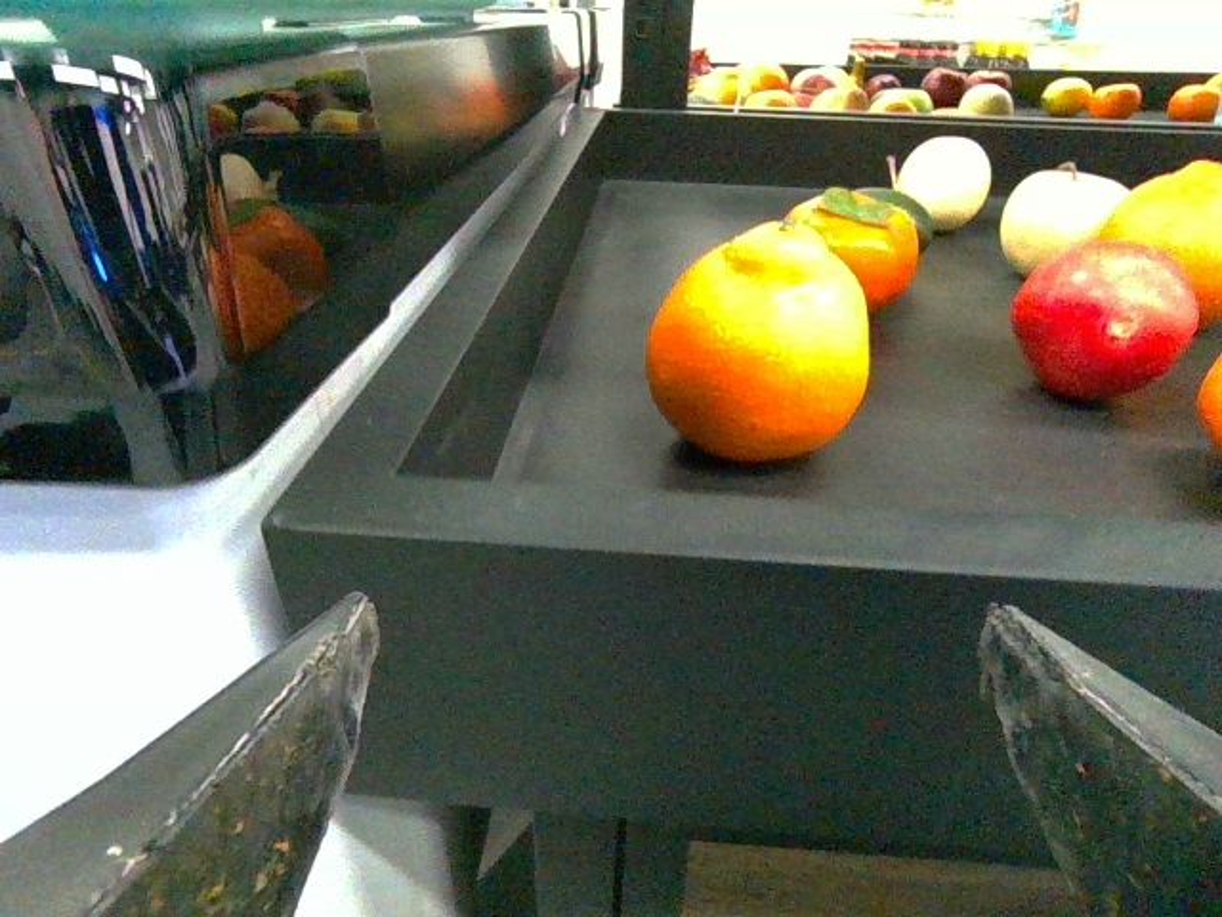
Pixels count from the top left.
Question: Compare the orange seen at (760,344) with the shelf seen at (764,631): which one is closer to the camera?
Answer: Of the shelf seen at (764,631) and the orange seen at (760,344), the one nearer the lens is the shelf.

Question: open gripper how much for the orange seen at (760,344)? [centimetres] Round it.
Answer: A gripper closing on the orange seen at (760,344) needs an opening of about 9 centimetres.

